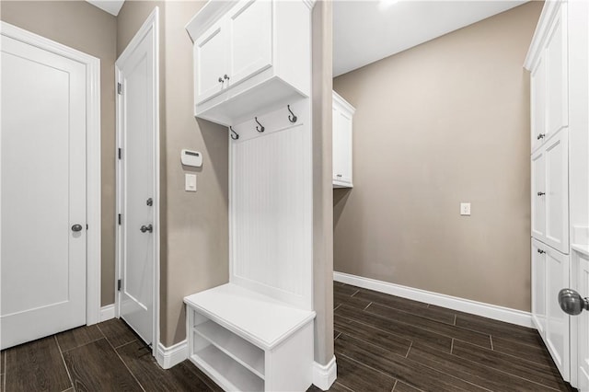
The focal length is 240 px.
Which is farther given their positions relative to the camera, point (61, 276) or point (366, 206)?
point (366, 206)

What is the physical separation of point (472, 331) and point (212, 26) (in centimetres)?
308

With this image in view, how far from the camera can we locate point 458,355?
1.71m

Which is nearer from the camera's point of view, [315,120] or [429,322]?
[315,120]

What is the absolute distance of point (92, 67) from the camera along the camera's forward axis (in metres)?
2.16

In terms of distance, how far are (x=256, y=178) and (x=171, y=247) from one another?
2.41ft

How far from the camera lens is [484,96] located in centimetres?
229

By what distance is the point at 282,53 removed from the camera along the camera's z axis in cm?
128

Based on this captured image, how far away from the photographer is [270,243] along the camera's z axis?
170 centimetres

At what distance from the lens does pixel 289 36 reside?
4.35ft

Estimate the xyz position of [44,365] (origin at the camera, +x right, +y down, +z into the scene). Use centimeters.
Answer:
(-165, 112, 159)

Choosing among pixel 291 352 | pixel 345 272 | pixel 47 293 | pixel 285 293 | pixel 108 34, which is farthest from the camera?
pixel 345 272

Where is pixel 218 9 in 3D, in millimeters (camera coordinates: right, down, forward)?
(-481, -1180, 1526)

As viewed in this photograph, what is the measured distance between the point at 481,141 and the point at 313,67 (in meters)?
1.88

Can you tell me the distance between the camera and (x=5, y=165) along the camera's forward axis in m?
1.76

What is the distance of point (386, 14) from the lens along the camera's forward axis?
2.25 meters

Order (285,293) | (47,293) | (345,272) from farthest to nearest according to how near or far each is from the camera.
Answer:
(345,272)
(47,293)
(285,293)

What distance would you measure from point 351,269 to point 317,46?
101 inches

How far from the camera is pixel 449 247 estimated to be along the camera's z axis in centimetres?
246

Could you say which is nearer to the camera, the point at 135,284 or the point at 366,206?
the point at 135,284

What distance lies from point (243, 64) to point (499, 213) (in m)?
2.51

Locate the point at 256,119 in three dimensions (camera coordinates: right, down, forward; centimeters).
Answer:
(-27, -55, 173)

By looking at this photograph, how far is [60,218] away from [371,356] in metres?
2.66
